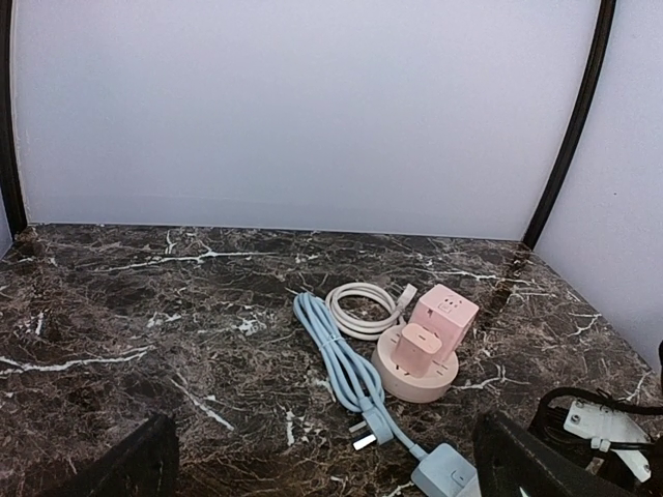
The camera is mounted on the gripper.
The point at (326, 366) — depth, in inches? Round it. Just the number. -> 14
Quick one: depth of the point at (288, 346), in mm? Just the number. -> 400
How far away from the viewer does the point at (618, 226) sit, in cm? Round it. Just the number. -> 61
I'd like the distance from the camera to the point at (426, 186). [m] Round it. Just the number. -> 0.70
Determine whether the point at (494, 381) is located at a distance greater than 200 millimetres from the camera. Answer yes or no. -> yes
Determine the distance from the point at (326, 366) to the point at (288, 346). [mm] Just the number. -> 56
